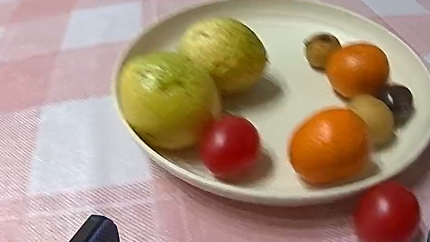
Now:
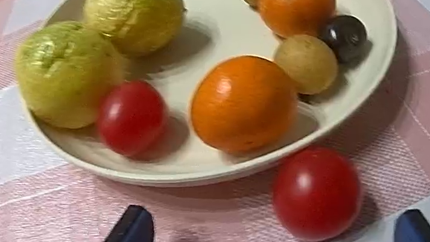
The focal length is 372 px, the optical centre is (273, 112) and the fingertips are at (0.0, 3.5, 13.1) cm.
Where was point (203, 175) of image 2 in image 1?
[296, 198]
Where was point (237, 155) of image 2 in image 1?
[319, 185]
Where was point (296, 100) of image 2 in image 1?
[371, 147]
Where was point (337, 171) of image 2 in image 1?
[407, 202]
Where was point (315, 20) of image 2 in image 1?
[375, 85]
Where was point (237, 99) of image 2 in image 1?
[339, 140]
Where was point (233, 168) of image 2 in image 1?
[317, 194]
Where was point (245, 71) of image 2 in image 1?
[344, 120]
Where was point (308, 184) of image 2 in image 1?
[386, 209]
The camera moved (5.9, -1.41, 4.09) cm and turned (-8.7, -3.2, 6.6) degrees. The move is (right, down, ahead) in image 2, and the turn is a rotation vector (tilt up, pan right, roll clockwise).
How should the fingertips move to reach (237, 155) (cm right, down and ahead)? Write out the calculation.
Match in image 1: (319, 185)
Lens distortion: small
Without the rotation = (319, 185) rotated by (8.7, 3.2, -6.6) degrees = (344, 121)
Shift in x = 344 − 237 = 107 px
Pixels from centre = 344 − 273 = 71 px
Depth = (focal length × move right − pixels from centre × move ahead) ÷ shift = (372 × 5.9 − 71 × 4.09) ÷ 107 = (2194.8 − 290.39) ÷ 107 = 1904.41 ÷ 107 = 17.8 cm
Right of the camera = (x − centre x) × depth ÷ focal length = (237 − 273) × 17.8 ÷ 372 = -1.7 cm
Down from the camera = (y − centre y) × depth ÷ focal length = (155 − 112) × 17.8 ÷ 372 = 2.1 cm
Offset = (right, down, depth) − fingertips = (-1.7, 2.1, 17.8) − (0.0, 3.5, 13.1) = (-1.7, -1.4, 4.7) cm
Between the fingers? no
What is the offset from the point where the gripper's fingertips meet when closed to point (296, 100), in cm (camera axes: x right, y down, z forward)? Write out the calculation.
Match in image 1: (371, 147)
Lens distortion: small
Without the rotation = (371, 147) rotated by (8.7, 3.2, -6.6) degrees = (394, 78)
Shift in x = 394 − 296 = 98 px
Pixels from centre = 394 − 273 = 121 px
Depth = (focal length × move right − pixels from centre × move ahead) ÷ shift = (372 × 5.9 − 121 × 4.09) ÷ 98 = (2194.8 − 494.89) ÷ 98 = 1699.91 ÷ 98 = 17.3 cm
Right of the camera = (x − centre x) × depth ÷ focal length = (296 − 273) × 17.3 ÷ 372 = 1.1 cm
Down from the camera = (y − centre y) × depth ÷ focal length = (100 − 112) × 17.3 ÷ 372 = -0.6 cm
Offset = (right, down, depth) − fingertips = (1.1, -0.6, 17.3) − (0.0, 3.5, 13.1) = (1.1, -4.1, 4.2) cm
Between the fingers? no
